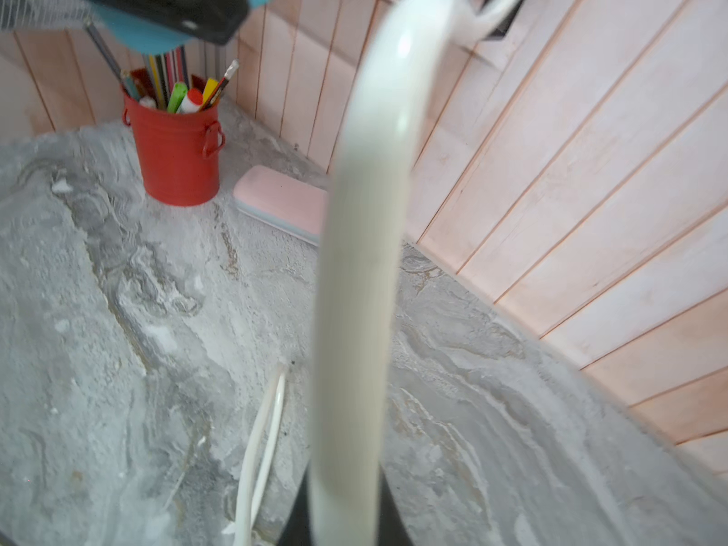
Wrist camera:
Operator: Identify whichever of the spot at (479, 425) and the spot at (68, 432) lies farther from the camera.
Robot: the spot at (479, 425)
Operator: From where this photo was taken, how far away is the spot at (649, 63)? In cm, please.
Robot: 29.2 centimeters
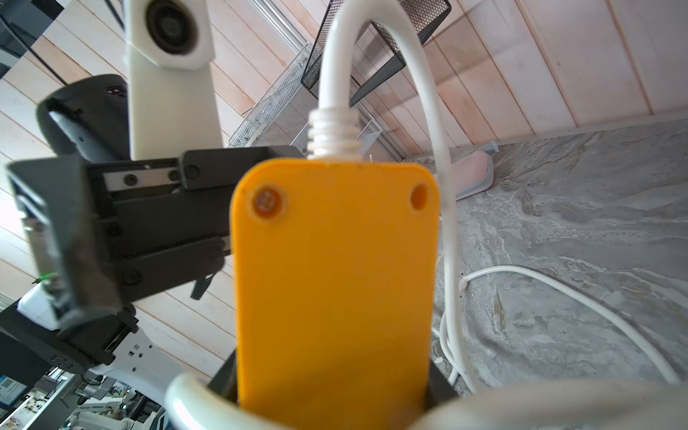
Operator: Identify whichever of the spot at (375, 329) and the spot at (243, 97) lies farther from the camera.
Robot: the spot at (243, 97)
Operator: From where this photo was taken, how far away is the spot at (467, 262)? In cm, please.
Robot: 36.9 centimeters
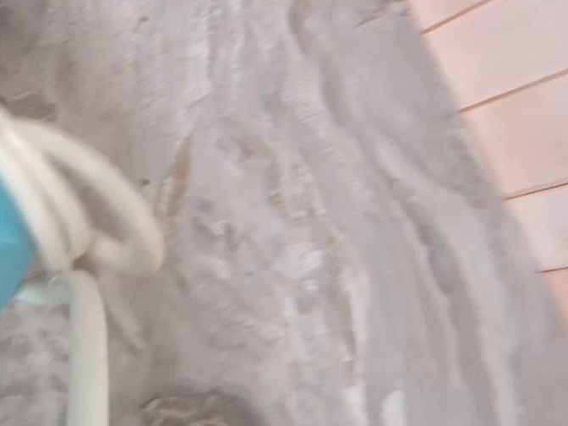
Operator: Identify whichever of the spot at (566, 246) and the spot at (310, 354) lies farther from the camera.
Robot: the spot at (566, 246)
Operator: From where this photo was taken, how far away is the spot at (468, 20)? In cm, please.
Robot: 51.5 centimeters
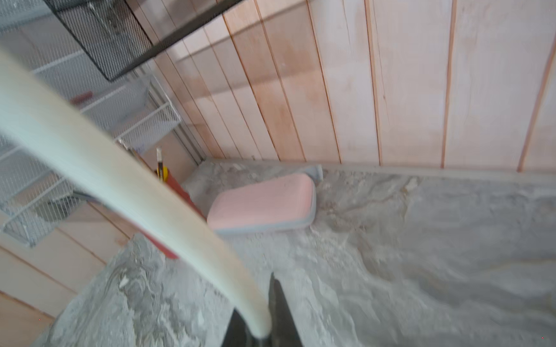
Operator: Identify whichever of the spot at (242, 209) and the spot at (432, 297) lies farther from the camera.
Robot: the spot at (242, 209)
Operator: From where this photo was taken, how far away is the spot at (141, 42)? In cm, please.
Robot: 39.3 centimeters
